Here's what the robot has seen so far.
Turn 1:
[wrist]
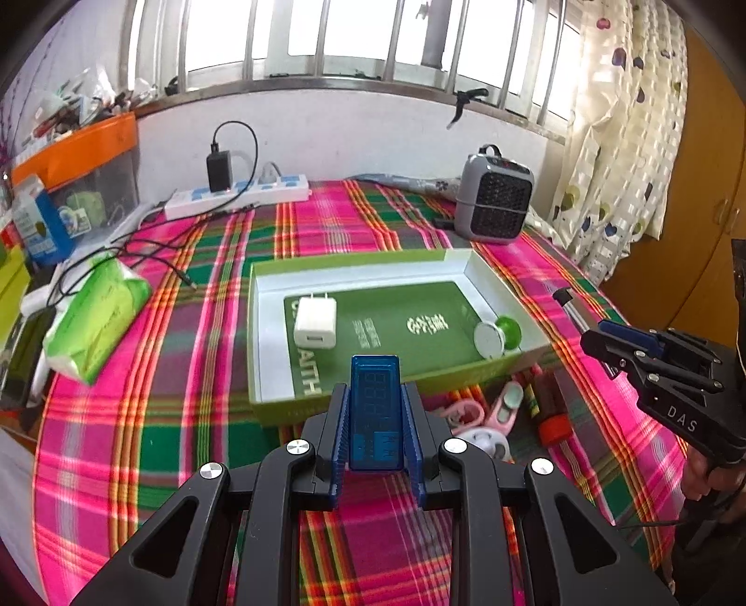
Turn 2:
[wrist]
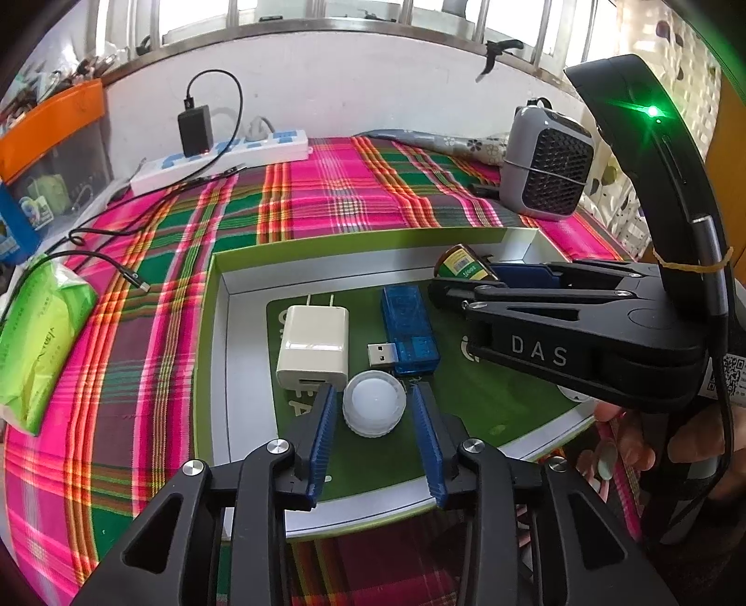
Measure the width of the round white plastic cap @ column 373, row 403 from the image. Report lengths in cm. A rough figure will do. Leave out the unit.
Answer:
3
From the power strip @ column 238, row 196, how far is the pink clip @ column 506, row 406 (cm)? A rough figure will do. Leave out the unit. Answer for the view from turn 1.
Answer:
46
